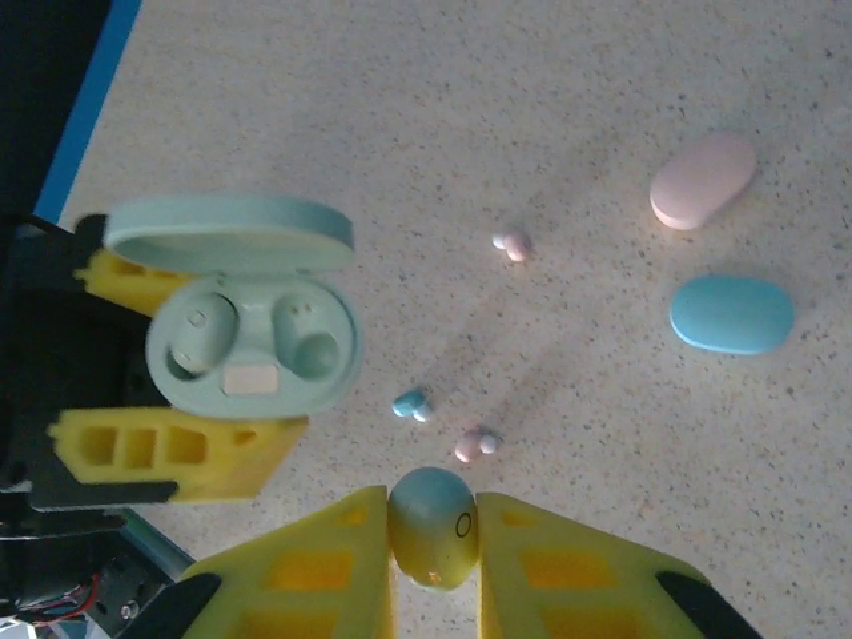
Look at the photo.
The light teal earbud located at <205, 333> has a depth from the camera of 13.7 centimeters.
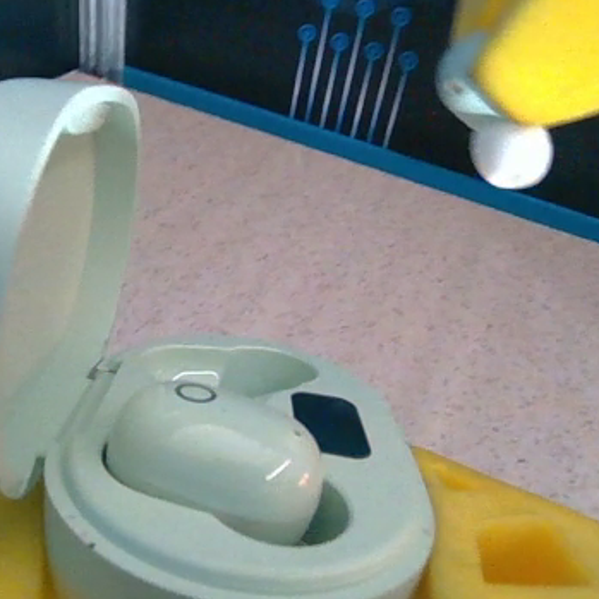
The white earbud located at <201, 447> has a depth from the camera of 5.9 centimeters.
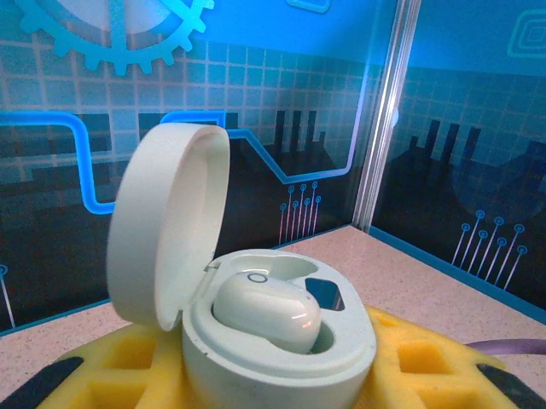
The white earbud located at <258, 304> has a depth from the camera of 6.0 centimeters.
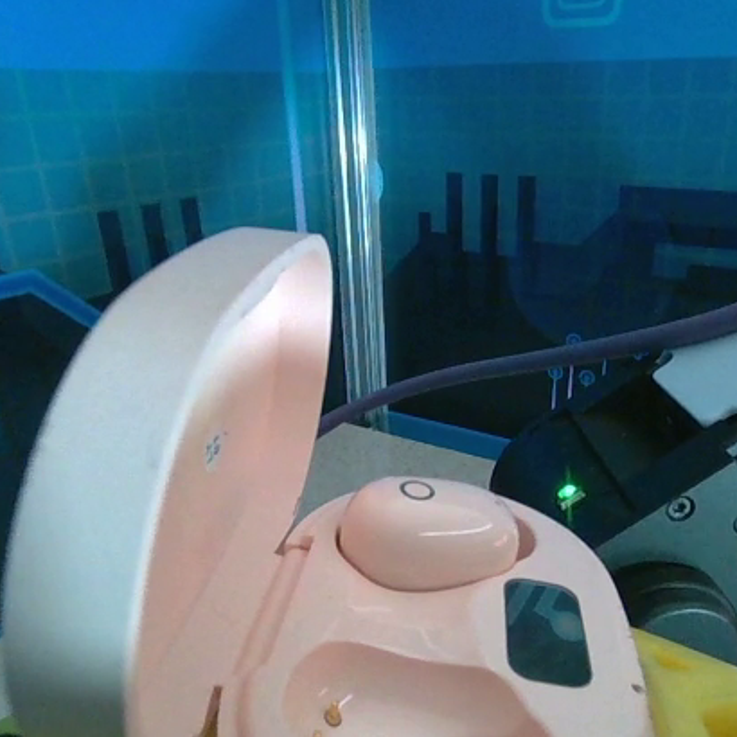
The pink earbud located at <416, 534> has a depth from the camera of 7.7 centimeters.
